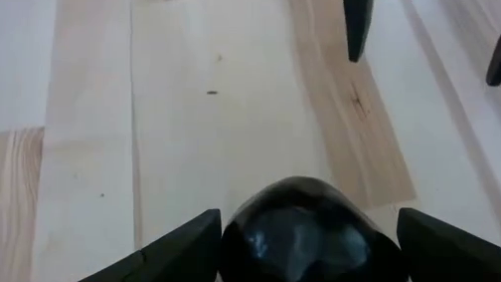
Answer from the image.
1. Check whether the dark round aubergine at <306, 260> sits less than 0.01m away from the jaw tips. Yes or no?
No.
